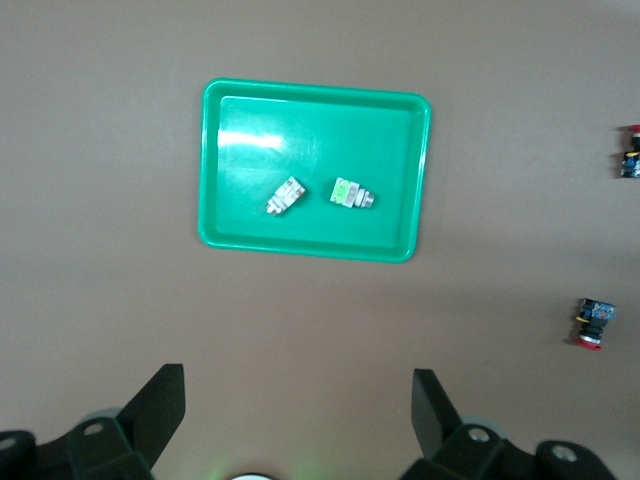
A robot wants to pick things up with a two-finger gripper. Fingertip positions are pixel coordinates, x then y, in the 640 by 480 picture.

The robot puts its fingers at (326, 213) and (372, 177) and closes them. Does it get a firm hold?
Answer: Yes

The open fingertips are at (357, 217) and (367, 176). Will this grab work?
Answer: Yes

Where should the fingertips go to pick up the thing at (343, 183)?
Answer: [[346, 212], [358, 177]]

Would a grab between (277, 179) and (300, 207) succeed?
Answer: Yes

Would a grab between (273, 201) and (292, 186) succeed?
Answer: No

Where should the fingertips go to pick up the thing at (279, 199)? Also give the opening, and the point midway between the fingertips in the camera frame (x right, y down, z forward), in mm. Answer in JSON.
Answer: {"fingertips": [[274, 186], [296, 208]], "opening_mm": 49, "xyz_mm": [-58, -73, 602]}

